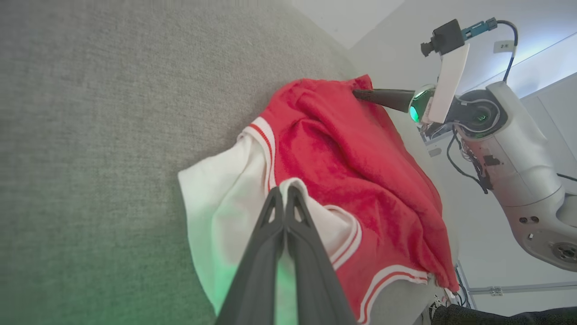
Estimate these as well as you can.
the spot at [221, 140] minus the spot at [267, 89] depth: -5 cm
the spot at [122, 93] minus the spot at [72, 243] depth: 3 cm
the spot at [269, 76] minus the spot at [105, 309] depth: 12 cm
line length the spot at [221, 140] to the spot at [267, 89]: 8 cm
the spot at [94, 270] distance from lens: 9 cm
